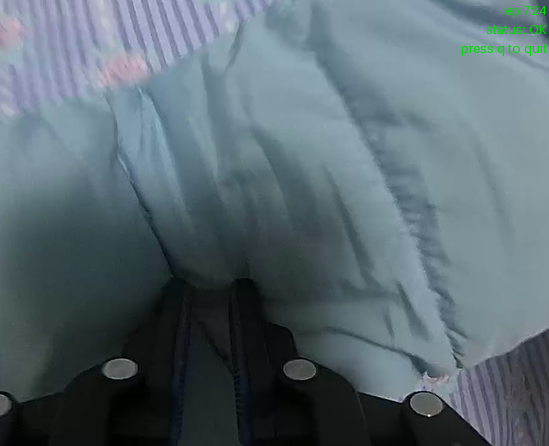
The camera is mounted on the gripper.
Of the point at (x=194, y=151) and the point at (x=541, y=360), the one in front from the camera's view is the point at (x=194, y=151).
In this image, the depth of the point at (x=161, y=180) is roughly 12 centimetres.
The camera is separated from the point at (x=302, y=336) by 11 centimetres.
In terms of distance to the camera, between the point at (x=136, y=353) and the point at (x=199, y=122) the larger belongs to the point at (x=199, y=122).
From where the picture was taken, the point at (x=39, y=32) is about 14 centimetres away.
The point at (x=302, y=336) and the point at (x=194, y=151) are 6 centimetres apart.
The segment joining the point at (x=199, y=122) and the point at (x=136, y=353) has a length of 7 centimetres.
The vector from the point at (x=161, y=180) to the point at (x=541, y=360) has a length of 22 centimetres.
